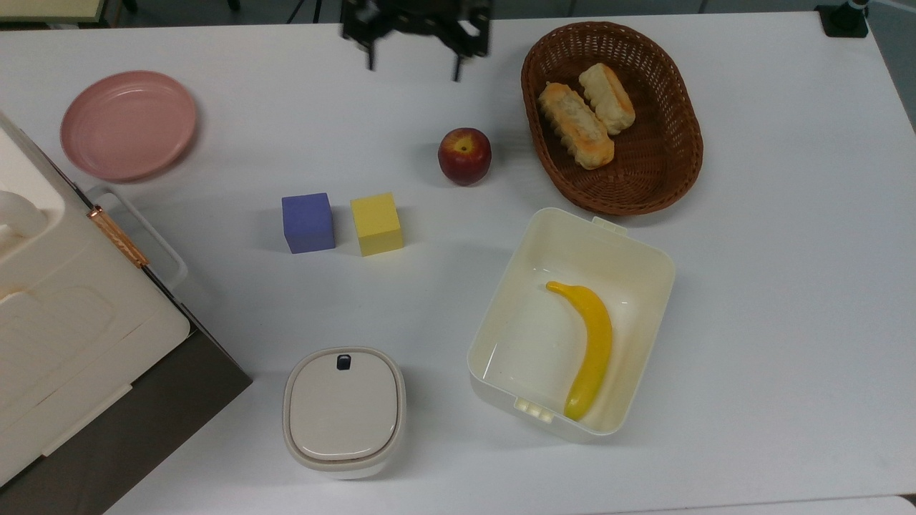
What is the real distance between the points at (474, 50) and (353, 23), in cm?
12.4
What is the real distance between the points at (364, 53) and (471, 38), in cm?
11.3
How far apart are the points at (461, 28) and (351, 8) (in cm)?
11.3
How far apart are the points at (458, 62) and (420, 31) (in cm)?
5.5
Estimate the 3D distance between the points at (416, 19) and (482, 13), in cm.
6.5
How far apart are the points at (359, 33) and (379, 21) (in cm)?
2.6
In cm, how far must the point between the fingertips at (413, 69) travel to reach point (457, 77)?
5.0
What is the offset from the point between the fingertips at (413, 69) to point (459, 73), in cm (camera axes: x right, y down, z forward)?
4.9, 0.7, -1.0
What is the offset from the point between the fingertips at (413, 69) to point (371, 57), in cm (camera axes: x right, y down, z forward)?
-4.3, -0.4, -2.7
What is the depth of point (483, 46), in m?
0.636
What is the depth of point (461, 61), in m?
0.666
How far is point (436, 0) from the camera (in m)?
0.562
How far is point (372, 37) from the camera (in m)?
0.638
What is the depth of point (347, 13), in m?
0.612
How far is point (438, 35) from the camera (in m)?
0.622
